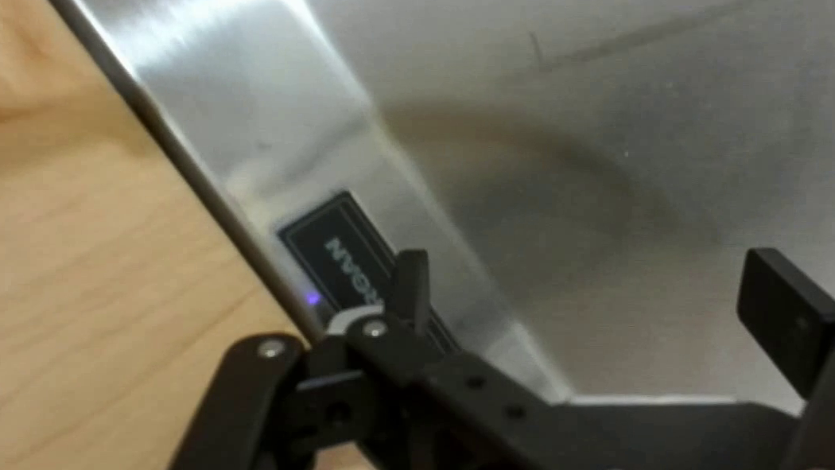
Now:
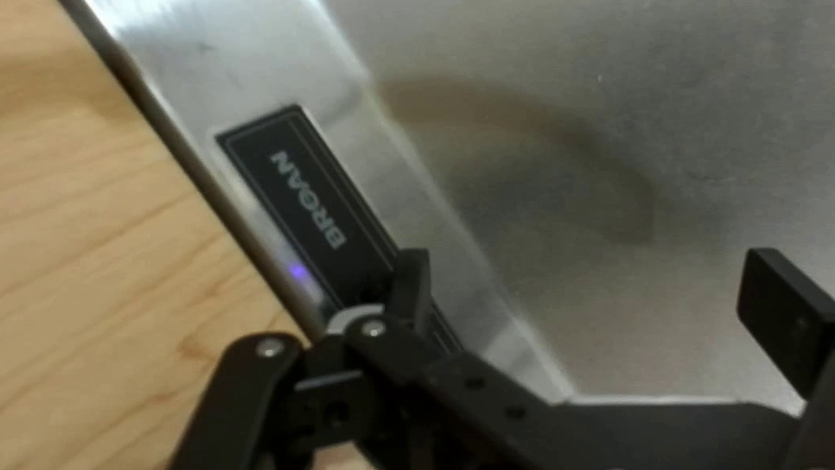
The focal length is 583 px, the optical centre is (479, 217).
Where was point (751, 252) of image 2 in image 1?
on the gripper
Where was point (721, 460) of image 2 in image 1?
on the gripper
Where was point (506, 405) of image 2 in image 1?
on the gripper
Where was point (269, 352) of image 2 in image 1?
on the gripper
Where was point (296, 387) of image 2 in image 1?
on the gripper
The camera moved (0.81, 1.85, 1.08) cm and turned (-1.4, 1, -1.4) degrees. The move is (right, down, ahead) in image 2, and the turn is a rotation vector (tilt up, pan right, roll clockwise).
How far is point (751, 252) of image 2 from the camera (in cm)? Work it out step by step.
Match in image 1: it moves with the camera, so can't triangulate
Estimated depth: about 15.7 cm
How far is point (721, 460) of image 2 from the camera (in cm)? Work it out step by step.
Match in image 1: it moves with the camera, so can't triangulate
Estimated depth: about 8.4 cm
